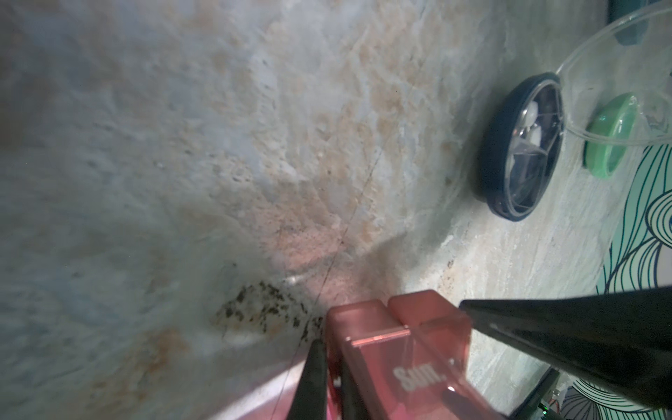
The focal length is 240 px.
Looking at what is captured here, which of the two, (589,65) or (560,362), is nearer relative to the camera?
(560,362)

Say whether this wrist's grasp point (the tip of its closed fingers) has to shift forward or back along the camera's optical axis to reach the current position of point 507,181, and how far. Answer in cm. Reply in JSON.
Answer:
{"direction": "forward", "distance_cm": 3.0}

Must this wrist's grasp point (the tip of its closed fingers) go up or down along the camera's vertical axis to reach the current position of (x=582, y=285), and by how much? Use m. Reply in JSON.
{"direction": "down", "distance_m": 0.058}

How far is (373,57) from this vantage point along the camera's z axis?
8.3cm

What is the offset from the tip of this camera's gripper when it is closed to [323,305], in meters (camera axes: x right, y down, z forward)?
(-0.004, -0.014, 0.002)

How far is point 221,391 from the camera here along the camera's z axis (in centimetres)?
8.3

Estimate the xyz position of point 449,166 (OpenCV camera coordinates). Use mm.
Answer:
(60, -22, 120)

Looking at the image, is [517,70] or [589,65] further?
[589,65]

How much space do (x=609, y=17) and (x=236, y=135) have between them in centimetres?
29.8

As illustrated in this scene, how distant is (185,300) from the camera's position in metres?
0.07

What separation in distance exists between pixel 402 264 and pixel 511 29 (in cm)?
12.7

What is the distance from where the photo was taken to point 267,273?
0.265 feet

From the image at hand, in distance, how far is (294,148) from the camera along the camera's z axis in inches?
2.98

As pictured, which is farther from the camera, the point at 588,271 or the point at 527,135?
the point at 588,271

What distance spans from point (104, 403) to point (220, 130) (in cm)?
7.7

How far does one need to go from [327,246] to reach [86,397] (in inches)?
3.05

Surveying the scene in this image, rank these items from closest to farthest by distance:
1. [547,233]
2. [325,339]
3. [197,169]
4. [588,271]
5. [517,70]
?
[197,169] → [325,339] → [517,70] → [547,233] → [588,271]

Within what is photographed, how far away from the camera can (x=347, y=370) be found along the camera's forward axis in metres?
0.08

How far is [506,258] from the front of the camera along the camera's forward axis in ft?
0.62

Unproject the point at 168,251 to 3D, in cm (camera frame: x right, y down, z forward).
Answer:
(-4.4, 1.0, 6.4)

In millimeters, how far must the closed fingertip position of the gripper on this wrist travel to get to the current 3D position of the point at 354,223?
47

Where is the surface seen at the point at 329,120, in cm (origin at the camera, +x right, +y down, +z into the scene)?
(-0.1, -2.9, 8.0)

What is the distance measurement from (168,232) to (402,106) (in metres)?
0.09

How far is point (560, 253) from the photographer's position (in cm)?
26.7

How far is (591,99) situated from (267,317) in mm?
305

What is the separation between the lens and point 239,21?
6.0 cm

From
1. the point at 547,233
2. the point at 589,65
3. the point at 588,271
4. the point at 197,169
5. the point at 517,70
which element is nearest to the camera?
the point at 197,169
